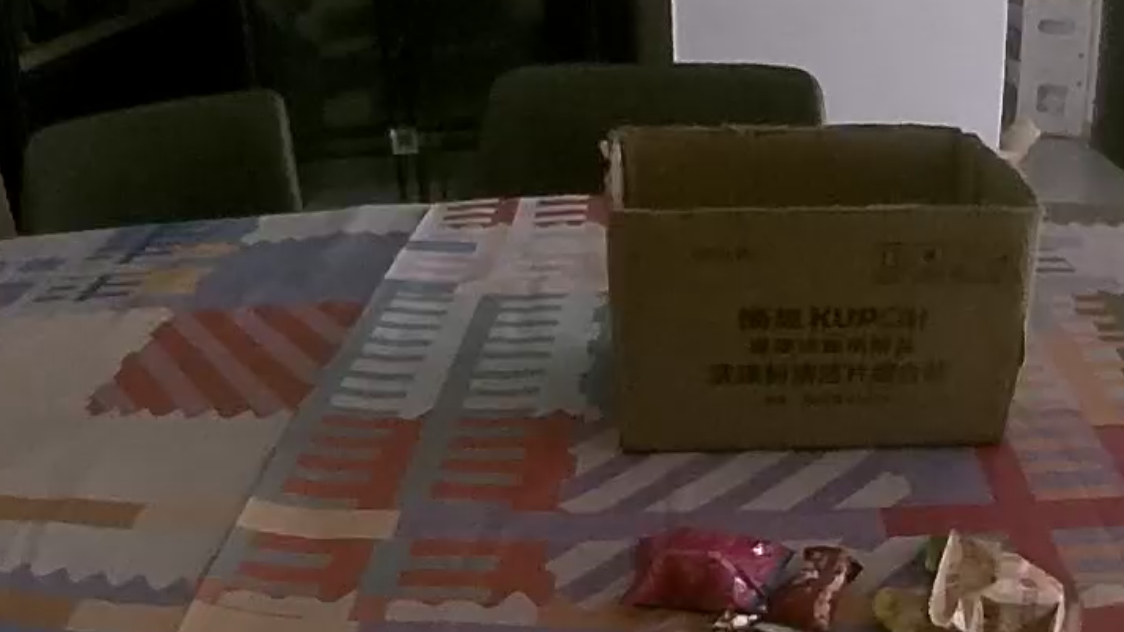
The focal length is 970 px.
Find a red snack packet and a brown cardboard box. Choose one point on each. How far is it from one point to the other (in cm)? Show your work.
Red snack packet: at (691, 572), depth ≈ 43.7 cm
Brown cardboard box: at (804, 287), depth ≈ 49.7 cm
Gap in the image plane ≈ 15.2 cm
Depth gap = 49.7 - 43.7 = 6.0 cm
Total distance = sqrt(gap in the image plane^2 + depth gap^2) = sqrt(15.2^2 + 6.0^2) = 16.3 cm
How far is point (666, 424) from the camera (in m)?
0.550
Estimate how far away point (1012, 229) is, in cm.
46.9
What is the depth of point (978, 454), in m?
0.540
